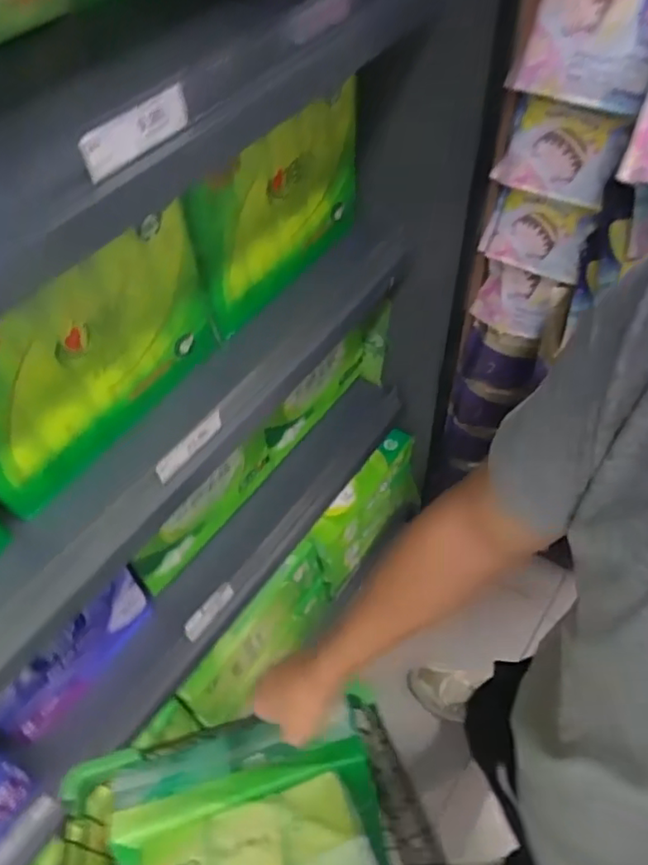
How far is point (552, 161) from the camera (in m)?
0.749
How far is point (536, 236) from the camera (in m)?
0.835
